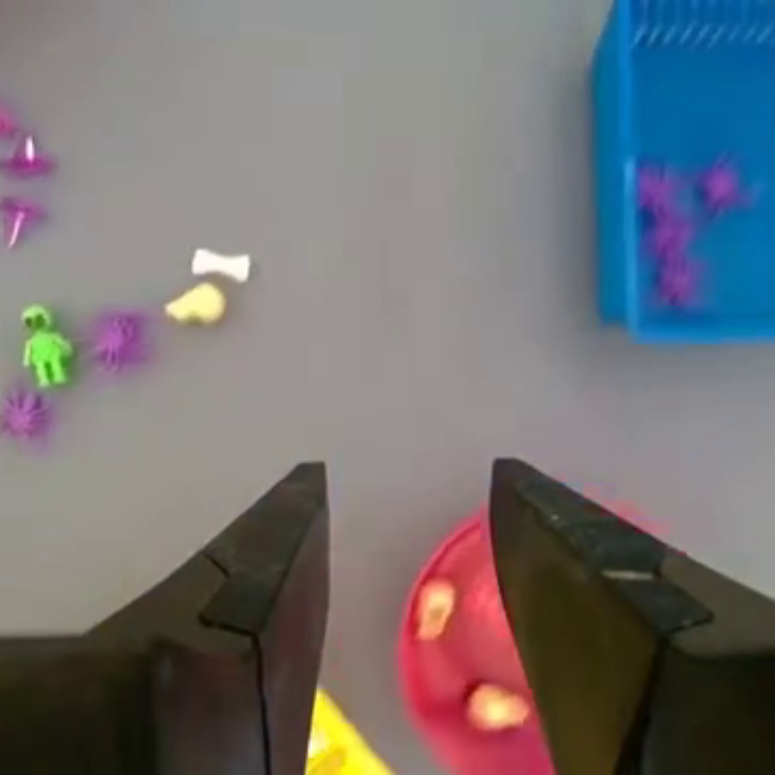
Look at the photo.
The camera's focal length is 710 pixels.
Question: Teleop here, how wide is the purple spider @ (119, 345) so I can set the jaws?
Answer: 2.4 centimetres.

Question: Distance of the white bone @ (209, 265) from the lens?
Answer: 30.8 centimetres.

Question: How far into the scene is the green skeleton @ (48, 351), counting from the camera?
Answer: 29.8 centimetres.

